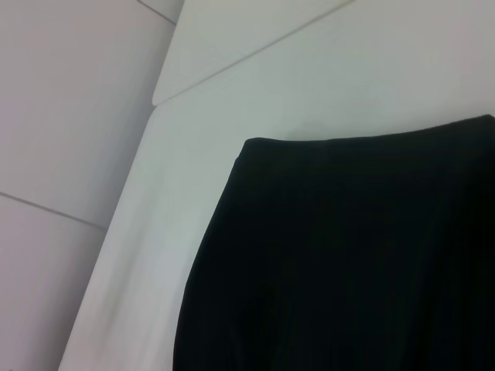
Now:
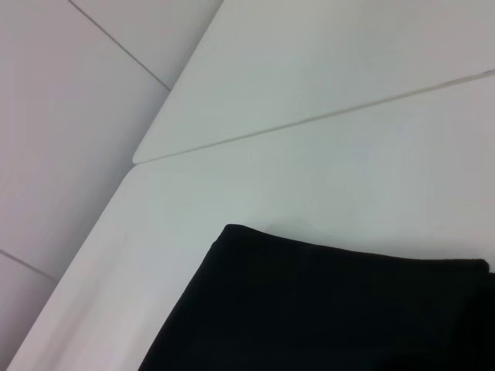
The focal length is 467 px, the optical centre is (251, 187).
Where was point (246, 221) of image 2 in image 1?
[264, 134]
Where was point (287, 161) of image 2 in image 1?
[297, 68]
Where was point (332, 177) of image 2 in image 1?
[342, 72]
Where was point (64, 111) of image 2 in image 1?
[76, 65]
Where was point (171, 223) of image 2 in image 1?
[196, 153]
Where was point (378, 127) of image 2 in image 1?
[384, 11]
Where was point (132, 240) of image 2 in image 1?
[164, 177]
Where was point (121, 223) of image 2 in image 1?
[152, 164]
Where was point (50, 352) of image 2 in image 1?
[110, 289]
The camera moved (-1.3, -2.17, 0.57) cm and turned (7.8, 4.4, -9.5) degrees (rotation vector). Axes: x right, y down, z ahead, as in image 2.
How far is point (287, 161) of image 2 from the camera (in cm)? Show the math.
In image 1: (297, 68)
Lens distortion: small
With the camera's turn undone = (297, 68) rotated by (-7.8, -4.4, 9.5) degrees = (274, 140)
Parallax in y = 140 - 161 = -21 px
Pixels from centre = 140 - 187 = -47 px
Depth = (focal length * move down - pixels from centre * move ahead) / parallax = (467 * (-2.17) - (-47) * 0.57) / (-21) = (-1013.39 - (-26.79)) / (-21) = -986.6 / (-21) = 47.0 cm
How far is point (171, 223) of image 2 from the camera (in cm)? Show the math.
In image 1: (196, 153)
Lens distortion: small
With the camera's turn undone = (196, 153) rotated by (-7.8, -4.4, 9.5) degrees = (161, 205)
Parallax in y = 205 - 223 = -18 px
Pixels from centre = 205 - 187 = 18 px
Depth = (focal length * move down - pixels from centre * move ahead) / parallax = (467 * (-2.17) - 18 * 0.57) / (-18) = (-1013.39 - 10.26) / (-18) = -1023.65 / (-18) = 56.9 cm
